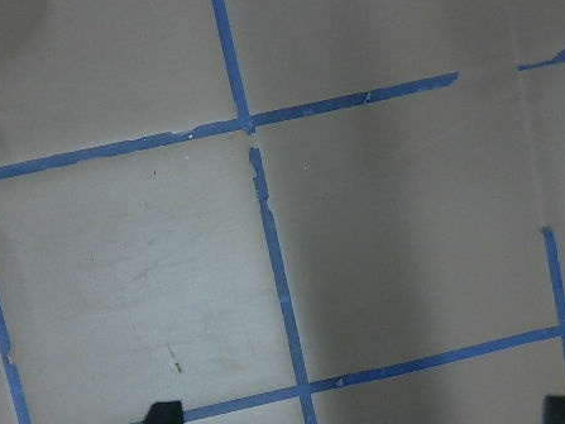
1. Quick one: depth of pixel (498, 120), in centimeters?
Pixel (498, 120) sits about 49.6 centimeters away.
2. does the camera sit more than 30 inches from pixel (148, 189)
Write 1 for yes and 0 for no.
0
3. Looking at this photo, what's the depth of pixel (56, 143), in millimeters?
It's 497 millimeters away.
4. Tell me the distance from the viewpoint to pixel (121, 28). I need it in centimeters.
Maybe 48.7 centimeters.
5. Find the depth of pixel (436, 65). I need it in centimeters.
Maybe 49.1 centimeters.
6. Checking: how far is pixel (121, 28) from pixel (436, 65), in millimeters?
Estimated: 264 millimeters.
